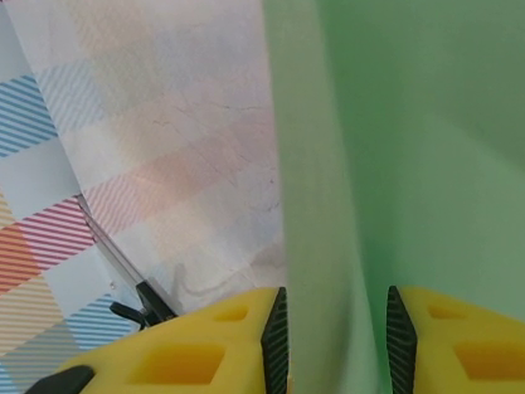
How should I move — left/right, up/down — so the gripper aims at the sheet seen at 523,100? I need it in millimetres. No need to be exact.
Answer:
right 38, up 33
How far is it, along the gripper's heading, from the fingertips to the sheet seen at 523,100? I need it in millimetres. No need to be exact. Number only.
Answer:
25
